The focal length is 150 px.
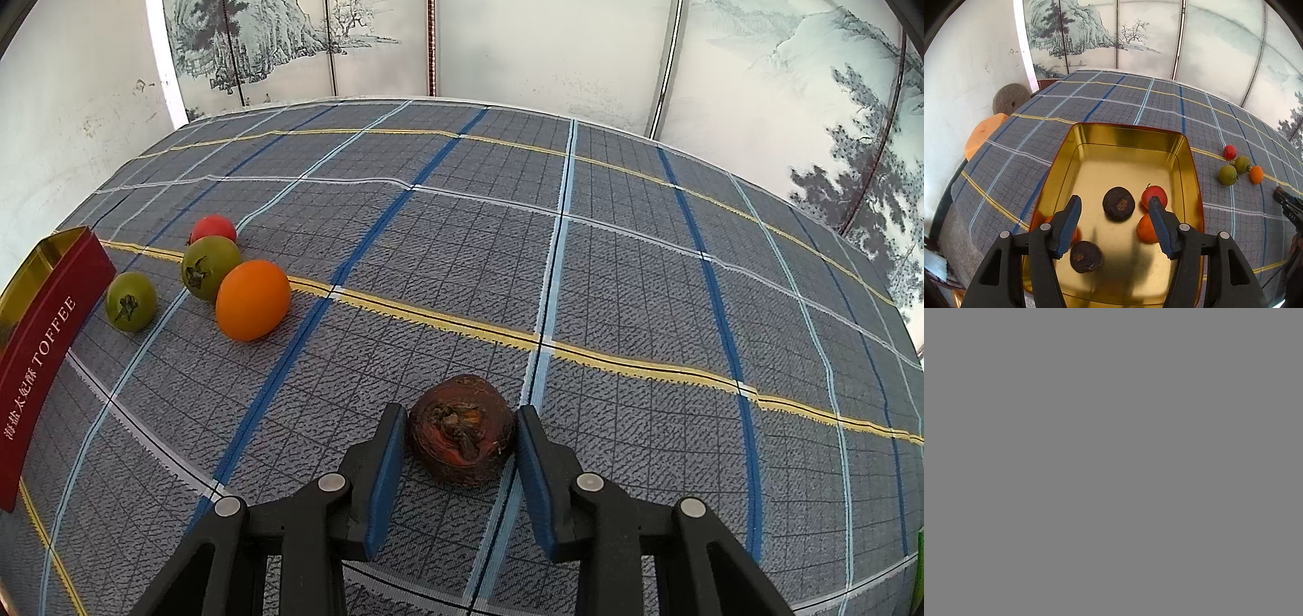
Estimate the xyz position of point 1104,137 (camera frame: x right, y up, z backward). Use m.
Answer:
(-0.015, 0.036, -0.230)

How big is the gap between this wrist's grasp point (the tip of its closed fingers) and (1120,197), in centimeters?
3.5

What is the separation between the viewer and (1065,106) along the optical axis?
1.106 ft

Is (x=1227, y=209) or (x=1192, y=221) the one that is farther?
(x=1227, y=209)

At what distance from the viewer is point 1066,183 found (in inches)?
7.98

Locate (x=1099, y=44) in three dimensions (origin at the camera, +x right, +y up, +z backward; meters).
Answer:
(-0.113, 0.904, -0.864)

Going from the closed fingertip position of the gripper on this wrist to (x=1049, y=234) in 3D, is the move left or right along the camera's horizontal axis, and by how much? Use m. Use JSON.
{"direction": "left", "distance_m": 0.036}

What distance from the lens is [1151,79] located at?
0.456m

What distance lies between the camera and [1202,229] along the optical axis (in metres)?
0.117

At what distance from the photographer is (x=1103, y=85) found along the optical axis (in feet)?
1.348

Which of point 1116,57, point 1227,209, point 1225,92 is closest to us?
point 1227,209

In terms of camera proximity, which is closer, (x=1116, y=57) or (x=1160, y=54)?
(x=1160, y=54)

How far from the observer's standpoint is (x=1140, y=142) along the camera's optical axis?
0.754ft

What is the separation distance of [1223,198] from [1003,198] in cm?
36.3

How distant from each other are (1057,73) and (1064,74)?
0.337 feet

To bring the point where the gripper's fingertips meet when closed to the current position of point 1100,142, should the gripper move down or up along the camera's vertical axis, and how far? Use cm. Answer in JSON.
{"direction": "up", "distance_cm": 6.5}

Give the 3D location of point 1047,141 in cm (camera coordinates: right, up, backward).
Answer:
(-12.8, 3.6, -25.9)

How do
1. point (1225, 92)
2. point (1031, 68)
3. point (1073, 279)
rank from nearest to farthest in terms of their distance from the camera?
point (1073, 279)
point (1225, 92)
point (1031, 68)

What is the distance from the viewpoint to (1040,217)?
136mm

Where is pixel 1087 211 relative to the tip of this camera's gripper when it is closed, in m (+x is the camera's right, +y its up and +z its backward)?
(-0.035, -0.032, -0.050)

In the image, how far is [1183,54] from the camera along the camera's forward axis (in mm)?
583

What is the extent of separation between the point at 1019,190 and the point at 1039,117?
0.197 meters

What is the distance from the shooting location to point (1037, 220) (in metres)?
0.132

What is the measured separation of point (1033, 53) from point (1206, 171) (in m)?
1.739

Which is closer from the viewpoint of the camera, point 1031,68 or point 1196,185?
point 1196,185

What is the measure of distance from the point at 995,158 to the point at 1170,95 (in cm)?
48.1

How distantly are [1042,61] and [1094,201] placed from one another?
158.0cm
